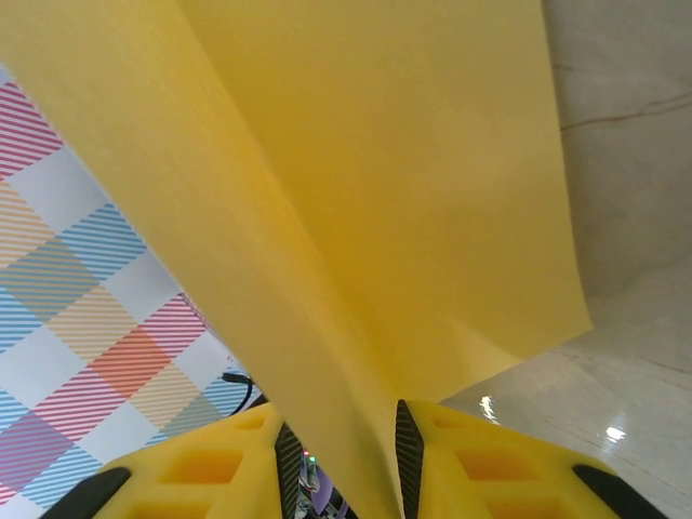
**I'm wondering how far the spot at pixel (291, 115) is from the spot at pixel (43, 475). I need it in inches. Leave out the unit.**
28.8

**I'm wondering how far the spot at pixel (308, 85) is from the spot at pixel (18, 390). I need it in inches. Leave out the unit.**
26.2

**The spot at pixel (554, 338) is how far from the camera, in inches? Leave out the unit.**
3.6

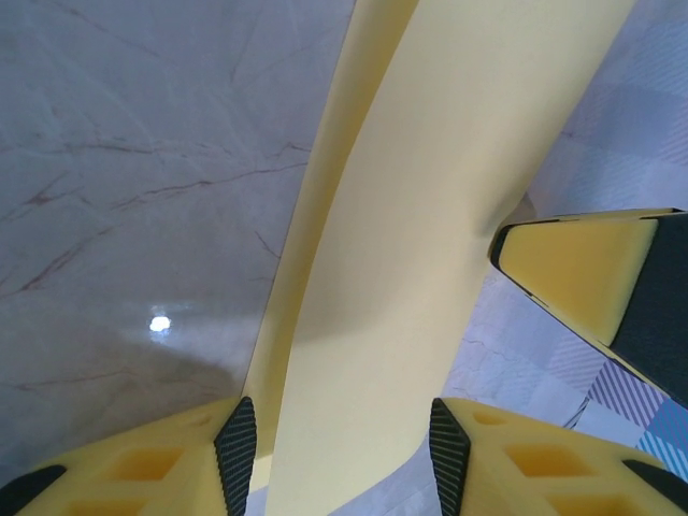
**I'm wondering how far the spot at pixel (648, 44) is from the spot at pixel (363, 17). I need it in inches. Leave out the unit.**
6.7

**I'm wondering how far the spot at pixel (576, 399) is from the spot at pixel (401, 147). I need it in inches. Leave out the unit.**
21.6

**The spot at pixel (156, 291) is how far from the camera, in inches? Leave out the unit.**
2.8

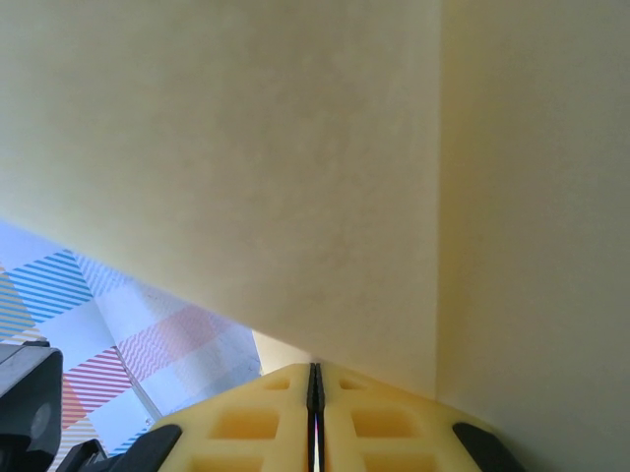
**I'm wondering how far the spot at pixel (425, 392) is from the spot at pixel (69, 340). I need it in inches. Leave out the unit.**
24.9

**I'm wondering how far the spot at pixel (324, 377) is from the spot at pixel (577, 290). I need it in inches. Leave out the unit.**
2.0

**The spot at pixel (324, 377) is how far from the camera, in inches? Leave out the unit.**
3.2

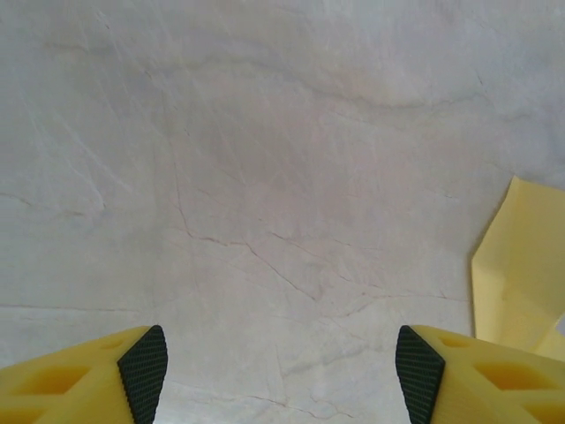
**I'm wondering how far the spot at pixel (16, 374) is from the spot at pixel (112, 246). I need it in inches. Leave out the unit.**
5.0

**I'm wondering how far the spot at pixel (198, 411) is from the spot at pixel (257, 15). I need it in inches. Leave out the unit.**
9.8

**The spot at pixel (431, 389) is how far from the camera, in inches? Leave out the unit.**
3.0

